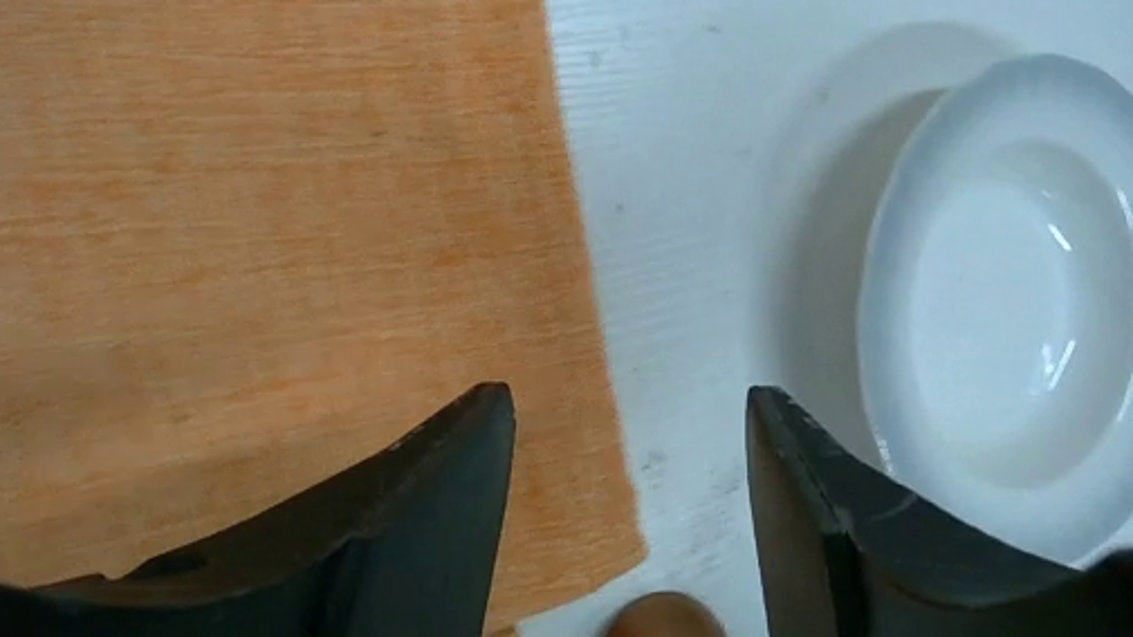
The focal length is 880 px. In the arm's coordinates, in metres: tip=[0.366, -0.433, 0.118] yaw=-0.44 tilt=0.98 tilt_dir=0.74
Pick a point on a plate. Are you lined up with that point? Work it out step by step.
Plate: pixel (1028, 310)
Going straight down, the gripper lands at: (476, 359)
Gap right in the picture ≈ 0.222 m
Gap up in the picture ≈ 0.010 m
Picture right, in the arm's axes = (cos(yaw), sin(yaw)) = (cos(-0.44), sin(-0.44)) = (0.905, -0.426)
Picture up, in the arm's axes = (-sin(yaw), cos(yaw)) = (0.426, 0.905)
Move = gap right * picture right + gap up * picture up = 0.222 * (0.905, -0.426) + 0.010 * (0.426, 0.905) = (0.205, -0.086) m
New position = tip + move = (0.366, -0.433) + (0.205, -0.086) = (0.571, -0.519) m
Distance to move = sqrt(0.205^2 + (-0.086)^2) = 0.222 m
Lined up (within 0.02 m)? 0.222 >= 0.02, so no
